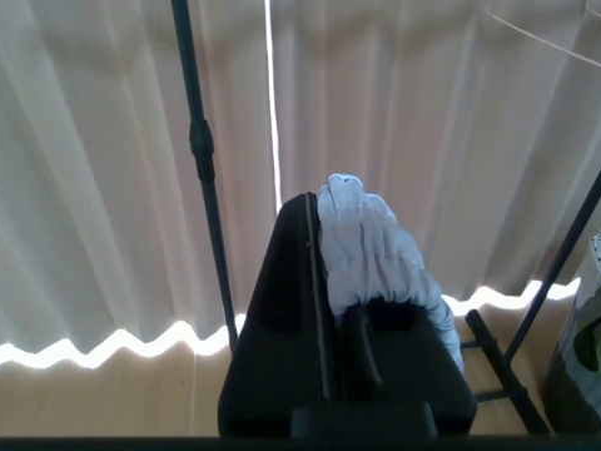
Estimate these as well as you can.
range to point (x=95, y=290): 43.2 inches
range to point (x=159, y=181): 34.5 inches
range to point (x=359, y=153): 35.3 inches
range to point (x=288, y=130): 32.9 inches
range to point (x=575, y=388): 37.5 inches
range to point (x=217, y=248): 27.2 inches
